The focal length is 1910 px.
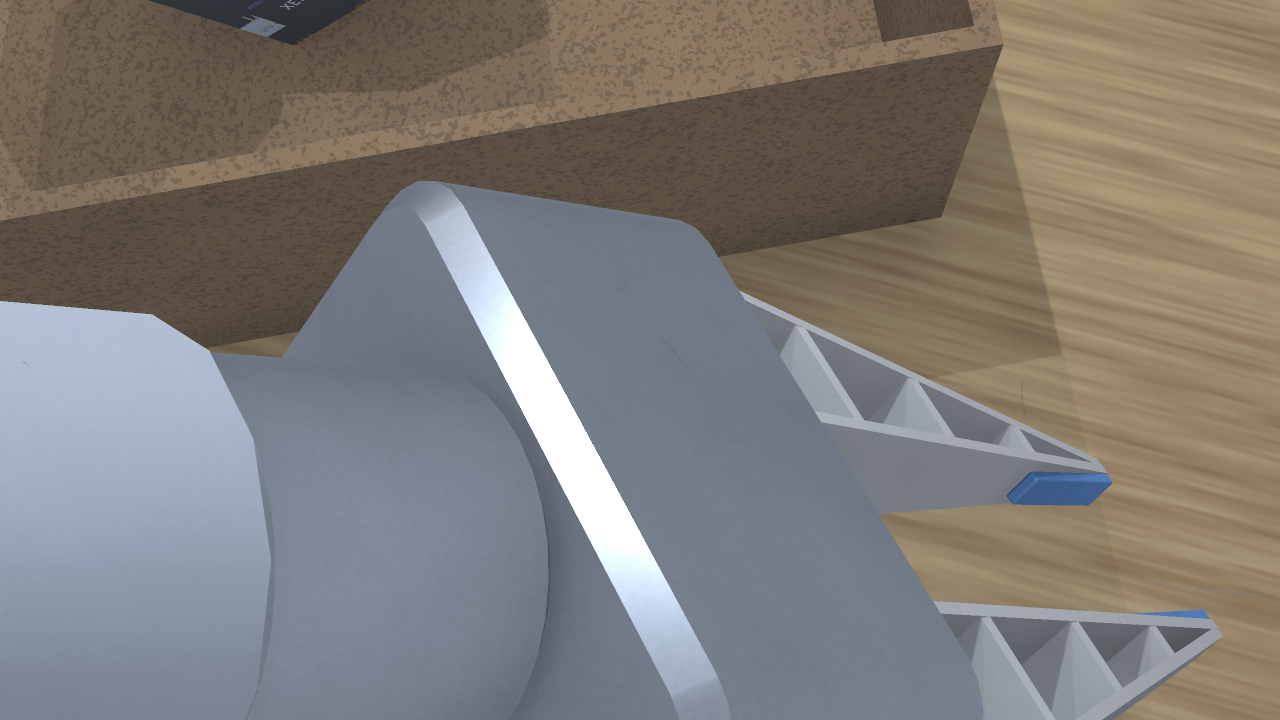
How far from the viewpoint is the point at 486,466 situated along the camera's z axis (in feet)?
0.740

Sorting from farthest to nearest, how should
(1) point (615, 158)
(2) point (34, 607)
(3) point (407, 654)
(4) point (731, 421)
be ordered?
(1) point (615, 158)
(4) point (731, 421)
(3) point (407, 654)
(2) point (34, 607)

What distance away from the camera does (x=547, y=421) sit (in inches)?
9.28

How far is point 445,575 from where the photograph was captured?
0.216m

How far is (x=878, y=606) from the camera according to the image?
0.803ft

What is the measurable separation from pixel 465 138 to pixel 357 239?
6.4 centimetres

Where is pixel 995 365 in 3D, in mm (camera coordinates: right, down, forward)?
(103, 2, 553)

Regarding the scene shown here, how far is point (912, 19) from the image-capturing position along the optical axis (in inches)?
20.67

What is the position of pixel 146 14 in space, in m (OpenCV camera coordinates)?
(-0.152, -0.106, 0.587)

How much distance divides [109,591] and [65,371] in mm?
24

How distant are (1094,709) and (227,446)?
0.516ft

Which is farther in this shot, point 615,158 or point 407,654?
point 615,158

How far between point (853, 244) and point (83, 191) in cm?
22.6

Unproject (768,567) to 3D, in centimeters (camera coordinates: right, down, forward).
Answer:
(1.6, 2.6, 23.7)

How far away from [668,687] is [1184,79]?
1.351ft

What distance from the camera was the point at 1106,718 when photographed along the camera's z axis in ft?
0.998

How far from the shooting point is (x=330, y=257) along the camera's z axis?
50.7cm

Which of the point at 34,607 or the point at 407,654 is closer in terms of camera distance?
the point at 34,607

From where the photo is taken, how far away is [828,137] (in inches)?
19.19

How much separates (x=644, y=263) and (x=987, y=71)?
0.218 m

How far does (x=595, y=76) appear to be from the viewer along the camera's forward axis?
57.7cm

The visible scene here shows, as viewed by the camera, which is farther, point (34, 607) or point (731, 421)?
point (731, 421)

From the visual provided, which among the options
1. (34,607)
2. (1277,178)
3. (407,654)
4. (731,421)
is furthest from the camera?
(1277,178)
